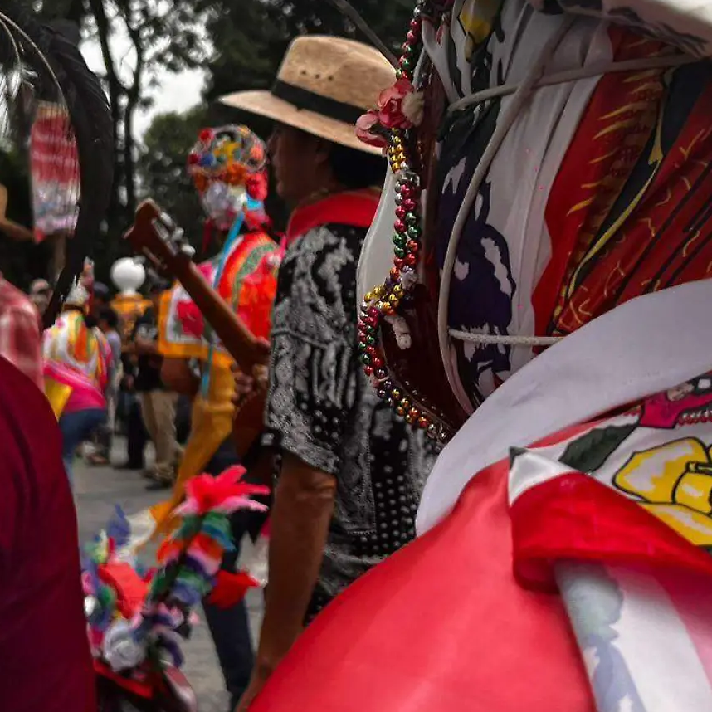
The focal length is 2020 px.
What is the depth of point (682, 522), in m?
1.37
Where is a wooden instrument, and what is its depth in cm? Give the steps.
Location: (212, 307)
Endpoints: (145, 203), (262, 430)
Size in the image = √((262 - 145)² + (430 - 203)²) = 255 px
Physical size ≈ 46.1 cm
Depth = focal length × physical size / size in the image = 2020 × 46.1 / 255 = 365.2 cm
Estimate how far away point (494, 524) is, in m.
1.39
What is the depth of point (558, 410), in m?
1.47
